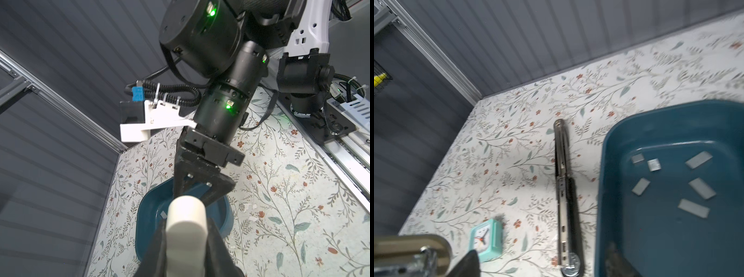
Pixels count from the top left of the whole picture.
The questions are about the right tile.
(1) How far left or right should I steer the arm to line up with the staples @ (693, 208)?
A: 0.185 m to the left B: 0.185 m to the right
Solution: B
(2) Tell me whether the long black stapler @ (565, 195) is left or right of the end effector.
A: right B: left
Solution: A
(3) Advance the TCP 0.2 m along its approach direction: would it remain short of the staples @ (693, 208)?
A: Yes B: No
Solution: B
